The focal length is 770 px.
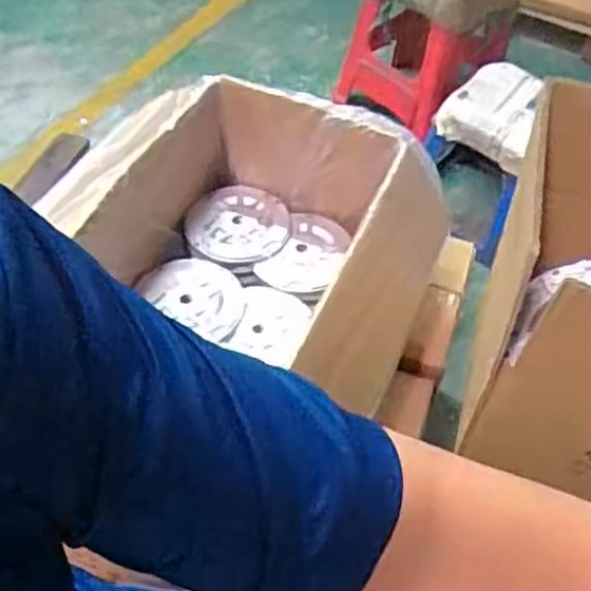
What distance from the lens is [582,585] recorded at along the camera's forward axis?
11.99 inches

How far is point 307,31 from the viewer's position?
237.3 centimetres

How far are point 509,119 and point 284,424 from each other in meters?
1.479

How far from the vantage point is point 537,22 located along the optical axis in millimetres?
2353

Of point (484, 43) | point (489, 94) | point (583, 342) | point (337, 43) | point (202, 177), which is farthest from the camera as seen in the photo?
point (337, 43)

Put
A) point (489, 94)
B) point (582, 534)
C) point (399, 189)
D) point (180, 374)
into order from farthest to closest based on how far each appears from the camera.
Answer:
point (489, 94)
point (399, 189)
point (582, 534)
point (180, 374)

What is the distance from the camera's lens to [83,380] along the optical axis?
25.4 centimetres

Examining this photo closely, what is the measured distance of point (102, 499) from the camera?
0.274 m

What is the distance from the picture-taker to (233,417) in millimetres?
288

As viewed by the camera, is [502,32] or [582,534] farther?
[502,32]

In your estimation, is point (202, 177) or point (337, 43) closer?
point (202, 177)

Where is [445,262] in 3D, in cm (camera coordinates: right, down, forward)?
(21.0, -4.6, 107.4)

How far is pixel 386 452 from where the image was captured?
31.8cm

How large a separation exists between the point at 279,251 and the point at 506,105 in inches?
35.51

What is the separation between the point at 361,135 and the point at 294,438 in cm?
67.7

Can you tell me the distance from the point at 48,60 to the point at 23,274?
6.902ft

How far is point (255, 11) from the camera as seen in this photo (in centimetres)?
234.2

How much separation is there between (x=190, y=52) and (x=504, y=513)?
6.925 feet

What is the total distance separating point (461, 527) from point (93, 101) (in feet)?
6.255

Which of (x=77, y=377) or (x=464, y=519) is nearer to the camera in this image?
(x=77, y=377)

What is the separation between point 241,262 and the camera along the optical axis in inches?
38.07

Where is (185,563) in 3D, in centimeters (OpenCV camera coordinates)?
(-4.4, 10.6, 30.0)

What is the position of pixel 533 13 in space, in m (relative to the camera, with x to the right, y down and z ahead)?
(0.713, -0.845, 2.327)
